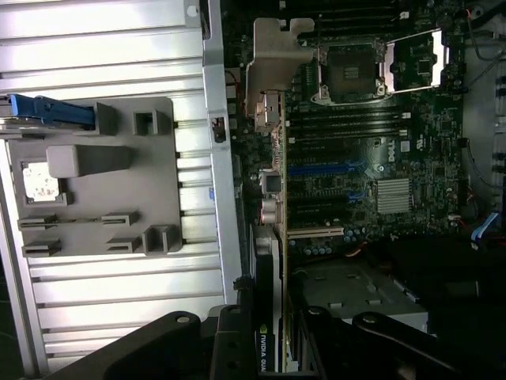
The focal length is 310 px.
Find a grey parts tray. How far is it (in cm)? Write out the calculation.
Pixel: (111, 202)
Edge pixels: (89, 101), (100, 254)
Span in pixels = √((100 − 89)² + (254 − 101)²) = 153 px
Real span ≈ 20.2 cm
Depth = focal length × real span / span in pixels = 310 × 20.2 / 153 = 40.9 cm
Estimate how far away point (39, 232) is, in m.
0.424
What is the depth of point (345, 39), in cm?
37.7
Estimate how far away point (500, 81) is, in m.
0.400
